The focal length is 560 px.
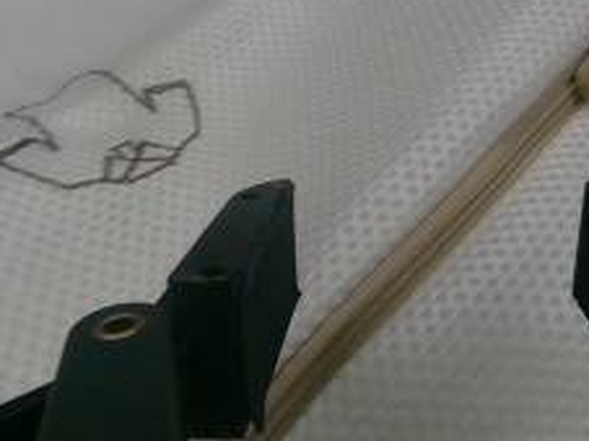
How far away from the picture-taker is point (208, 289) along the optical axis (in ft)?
0.236

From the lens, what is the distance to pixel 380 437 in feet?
0.356

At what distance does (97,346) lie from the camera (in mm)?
67

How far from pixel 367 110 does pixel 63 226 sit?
9.5 centimetres

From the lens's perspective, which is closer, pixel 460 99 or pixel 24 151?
pixel 460 99

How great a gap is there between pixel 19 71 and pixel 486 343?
21.9cm

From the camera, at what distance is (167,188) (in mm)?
184

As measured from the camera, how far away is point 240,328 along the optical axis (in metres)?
0.073

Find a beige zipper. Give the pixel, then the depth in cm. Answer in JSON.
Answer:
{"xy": [444, 237], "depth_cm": 13.3}

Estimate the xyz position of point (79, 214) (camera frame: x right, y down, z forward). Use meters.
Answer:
(-0.063, -0.002, 0.178)

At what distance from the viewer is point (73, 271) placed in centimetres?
16.1

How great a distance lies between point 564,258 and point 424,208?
0.034m

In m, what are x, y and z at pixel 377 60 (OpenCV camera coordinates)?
(0.027, -0.051, 0.177)

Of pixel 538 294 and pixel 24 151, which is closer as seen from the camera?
pixel 538 294

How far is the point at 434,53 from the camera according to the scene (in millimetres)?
164

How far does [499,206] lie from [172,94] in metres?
0.126

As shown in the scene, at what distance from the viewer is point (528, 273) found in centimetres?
11.4

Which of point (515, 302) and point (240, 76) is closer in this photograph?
point (515, 302)
